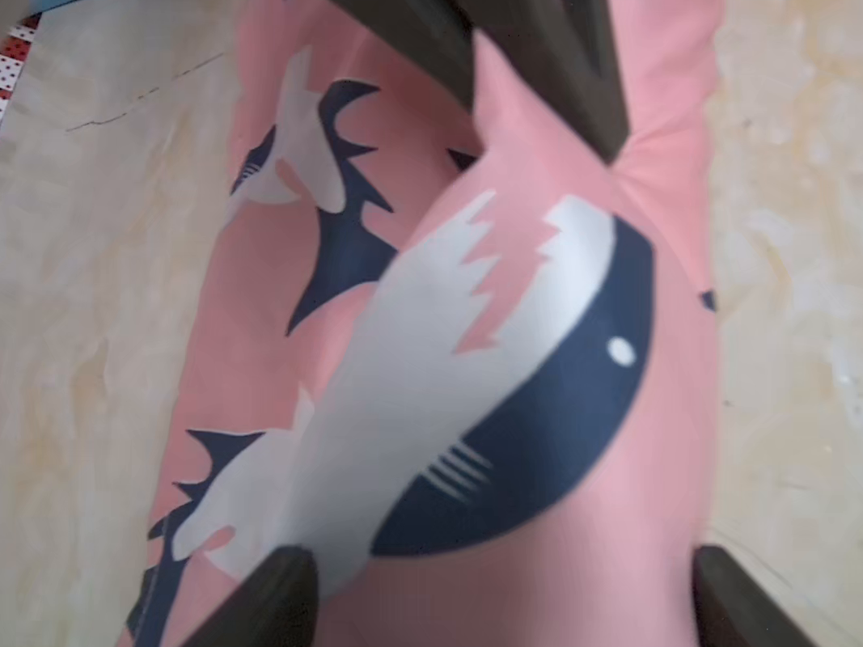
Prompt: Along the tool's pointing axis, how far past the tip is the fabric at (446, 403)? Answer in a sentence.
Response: Depth-wise, along the approach, the fabric at (446, 403) lies in front of the fingers by 0.006m.

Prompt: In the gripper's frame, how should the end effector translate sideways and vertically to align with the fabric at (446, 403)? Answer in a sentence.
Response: The alignment correction needed for the fabric at (446, 403) in the gripper frame is 0.007m left and 0.031m up.

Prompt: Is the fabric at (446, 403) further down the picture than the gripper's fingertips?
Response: No.

